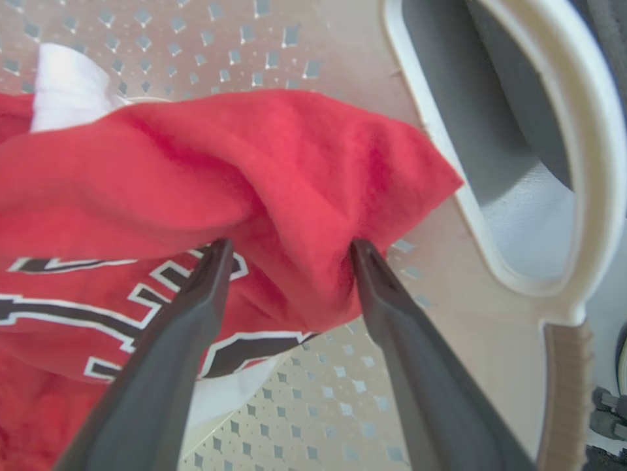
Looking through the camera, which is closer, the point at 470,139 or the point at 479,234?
the point at 479,234

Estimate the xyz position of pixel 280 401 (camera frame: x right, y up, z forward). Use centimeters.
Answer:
(-1.7, -8.8, 17.1)

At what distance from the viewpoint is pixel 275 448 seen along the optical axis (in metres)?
0.154

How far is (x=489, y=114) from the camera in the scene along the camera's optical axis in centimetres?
30.5

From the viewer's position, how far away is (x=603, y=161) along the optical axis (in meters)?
0.064

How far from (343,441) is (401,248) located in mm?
89

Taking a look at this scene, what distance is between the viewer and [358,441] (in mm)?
134

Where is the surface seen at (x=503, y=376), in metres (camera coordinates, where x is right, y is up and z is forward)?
(0.061, -0.045, 0.104)

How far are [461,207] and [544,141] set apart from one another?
0.214 m

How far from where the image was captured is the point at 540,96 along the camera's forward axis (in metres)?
0.219

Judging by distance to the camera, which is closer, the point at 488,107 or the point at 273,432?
the point at 273,432

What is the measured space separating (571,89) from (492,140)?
286 millimetres

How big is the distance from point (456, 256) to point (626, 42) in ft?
0.553

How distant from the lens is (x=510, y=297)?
0.313 ft

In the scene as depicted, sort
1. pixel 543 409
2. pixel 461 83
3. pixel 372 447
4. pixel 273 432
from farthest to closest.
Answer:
1. pixel 461 83
2. pixel 273 432
3. pixel 372 447
4. pixel 543 409

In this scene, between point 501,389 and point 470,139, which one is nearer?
point 501,389

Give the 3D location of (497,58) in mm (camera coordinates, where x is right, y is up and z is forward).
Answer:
(138, 133, 234)

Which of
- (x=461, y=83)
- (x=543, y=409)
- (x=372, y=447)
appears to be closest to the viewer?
(x=543, y=409)

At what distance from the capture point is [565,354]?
8.8cm

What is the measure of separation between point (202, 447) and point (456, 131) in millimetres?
307

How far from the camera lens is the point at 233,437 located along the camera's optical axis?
169mm

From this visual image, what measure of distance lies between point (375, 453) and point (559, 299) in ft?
0.297

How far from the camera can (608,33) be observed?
0.162 m
